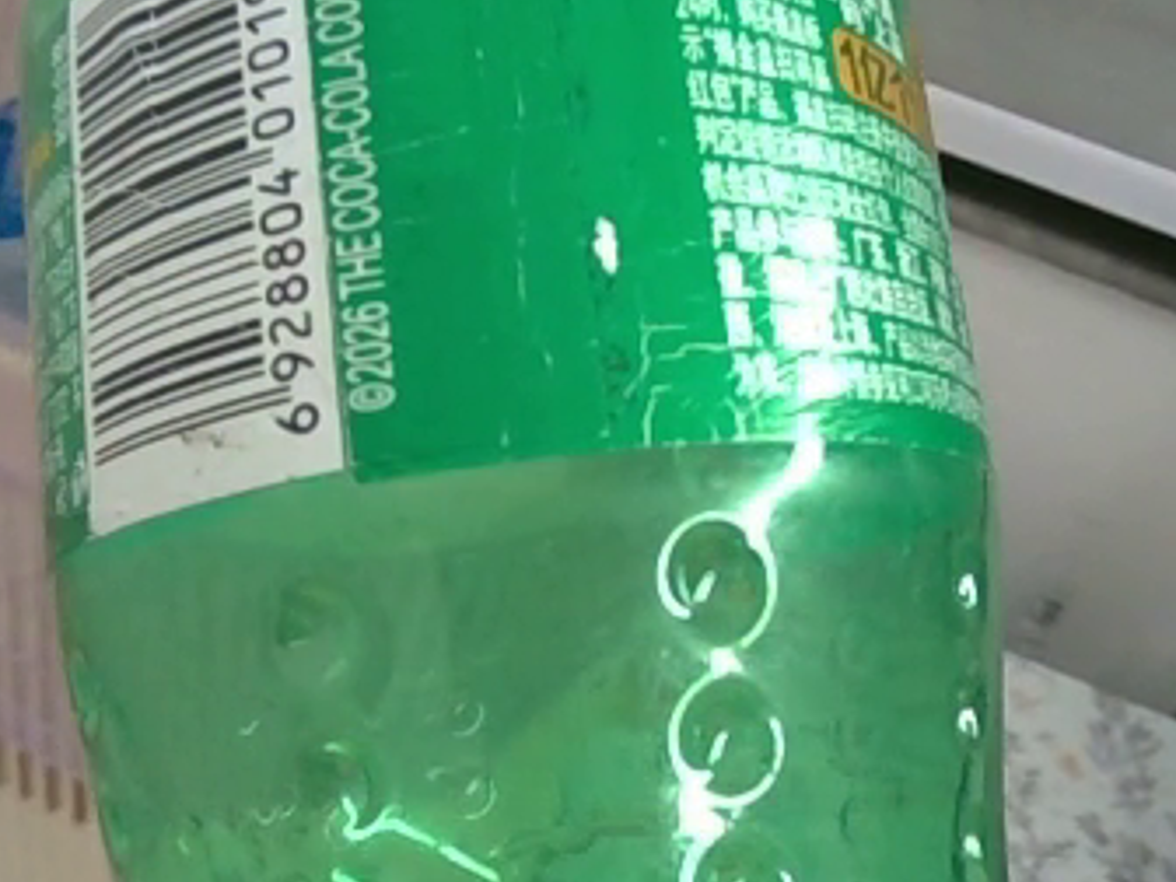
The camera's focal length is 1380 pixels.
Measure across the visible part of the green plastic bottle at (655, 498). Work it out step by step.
Actual size ~ 5.5 cm
Edge pixels: (54, 533), (984, 480)
Size in pixels = sqrt((984 - 54)**2 + (533 - 480)**2) = 932 px
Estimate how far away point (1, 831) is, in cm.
25.0
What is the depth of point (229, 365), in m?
0.07
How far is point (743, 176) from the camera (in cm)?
7.4
